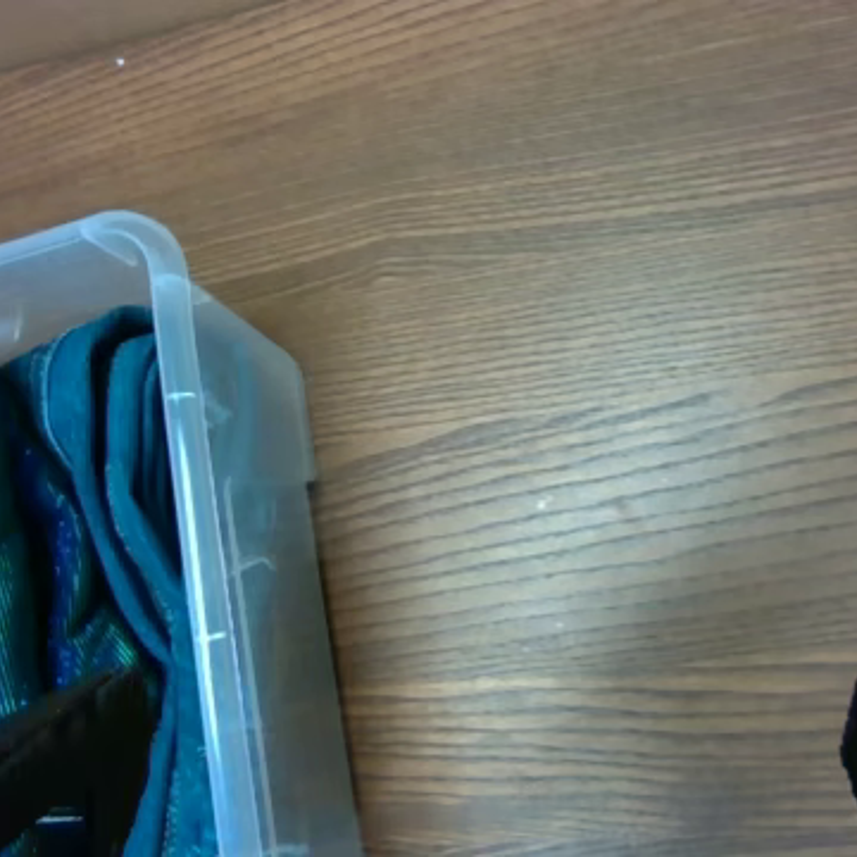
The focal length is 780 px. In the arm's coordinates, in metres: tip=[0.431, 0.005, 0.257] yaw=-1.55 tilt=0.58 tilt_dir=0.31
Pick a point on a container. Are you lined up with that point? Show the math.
Container: pixel (184, 358)
Going straight down, the gripper lands at: (606, 575)
Offset right in the image ≈ -0.136 m
Offset up in the image ≈ 0.078 m
Image right, in the arm's axes = (cos(yaw), sin(yaw)) = (cos(-1.55), sin(-1.55)) = (0.021, -1.000)
Image up, in the arm's axes = (-sin(yaw), cos(yaw)) = (1.000, 0.021)
Move = offset right * image right + offset up * image up = -0.136 * (0.021, -1.000) + 0.078 * (1.000, 0.021) = (0.075, 0.138) m
New position = tip + move = (0.431, 0.005) + (0.075, 0.138) = (0.506, 0.143) m
Distance to move = sqrt(0.075^2 + 0.138^2) = 0.157 m
Lined up (within 0.02 m)? 0.157 >= 0.02, so no
